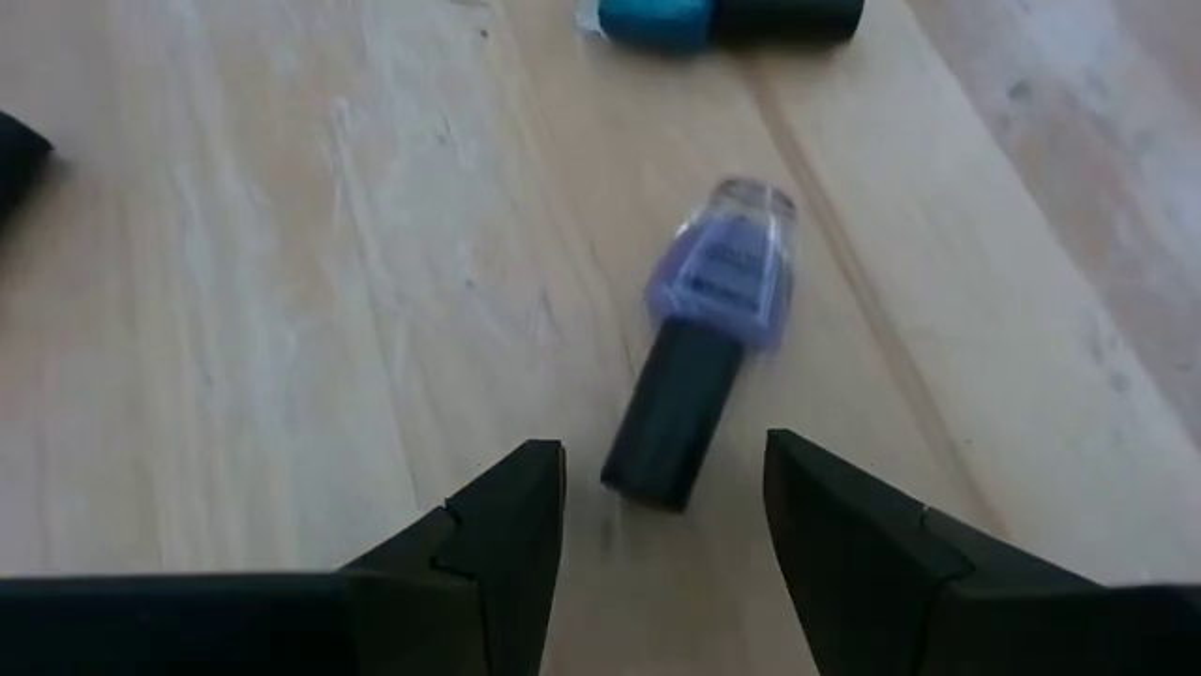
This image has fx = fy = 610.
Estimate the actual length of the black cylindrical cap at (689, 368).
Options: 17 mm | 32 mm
32 mm
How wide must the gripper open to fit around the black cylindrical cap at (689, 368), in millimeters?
15 mm
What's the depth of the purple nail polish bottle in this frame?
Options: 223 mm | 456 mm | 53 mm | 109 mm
109 mm
